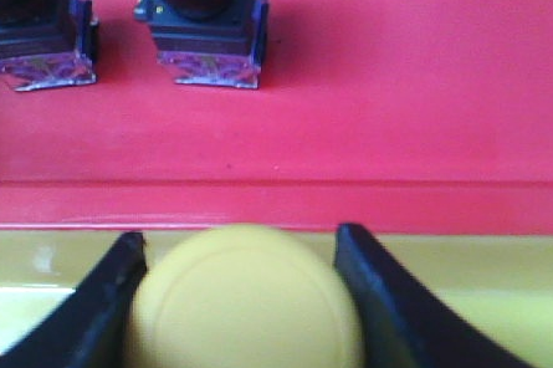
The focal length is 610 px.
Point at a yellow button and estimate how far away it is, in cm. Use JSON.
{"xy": [245, 333], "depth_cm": 8.9}
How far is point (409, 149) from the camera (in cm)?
21.5
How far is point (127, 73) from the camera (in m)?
0.238
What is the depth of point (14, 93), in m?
0.239
